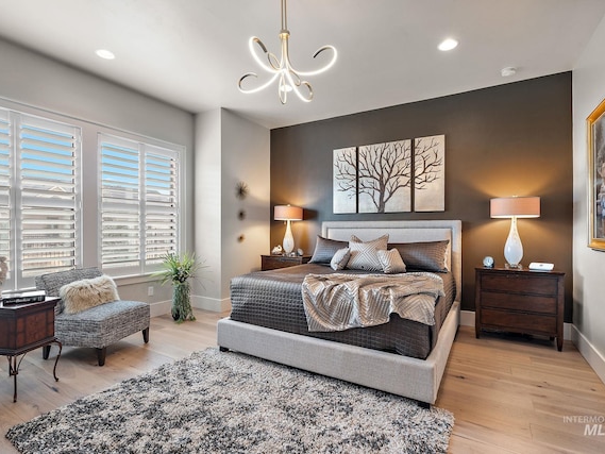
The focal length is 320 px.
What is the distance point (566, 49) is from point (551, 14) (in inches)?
27.3

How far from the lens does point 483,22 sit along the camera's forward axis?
256 centimetres

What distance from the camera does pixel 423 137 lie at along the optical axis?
4.15 m

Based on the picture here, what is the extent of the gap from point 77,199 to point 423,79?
402 centimetres

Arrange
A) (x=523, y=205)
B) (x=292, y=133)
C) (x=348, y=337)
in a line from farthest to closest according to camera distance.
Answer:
1. (x=292, y=133)
2. (x=523, y=205)
3. (x=348, y=337)

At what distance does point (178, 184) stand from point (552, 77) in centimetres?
473

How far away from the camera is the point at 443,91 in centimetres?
391

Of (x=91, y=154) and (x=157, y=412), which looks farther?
(x=91, y=154)

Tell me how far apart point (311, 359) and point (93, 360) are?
194 cm

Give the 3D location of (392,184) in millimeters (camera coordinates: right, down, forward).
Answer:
(1230, -580, 4355)

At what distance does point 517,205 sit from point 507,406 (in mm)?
1972

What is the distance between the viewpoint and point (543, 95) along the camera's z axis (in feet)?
11.5

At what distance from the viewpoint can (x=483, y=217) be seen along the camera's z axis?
383 centimetres

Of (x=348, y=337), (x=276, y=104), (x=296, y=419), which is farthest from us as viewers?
(x=276, y=104)

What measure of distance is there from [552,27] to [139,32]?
3441 millimetres

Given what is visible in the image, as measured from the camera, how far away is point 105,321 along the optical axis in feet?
8.91

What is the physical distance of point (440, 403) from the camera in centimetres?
212

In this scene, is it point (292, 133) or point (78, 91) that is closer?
point (78, 91)

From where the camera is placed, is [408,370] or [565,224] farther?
[565,224]

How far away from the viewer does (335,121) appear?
4.85 meters

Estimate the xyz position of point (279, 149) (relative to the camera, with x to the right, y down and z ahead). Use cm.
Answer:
(-40, -131, 537)

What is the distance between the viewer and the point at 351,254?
148 inches

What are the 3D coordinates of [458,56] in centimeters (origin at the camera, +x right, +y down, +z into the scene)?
(150, -164, 307)
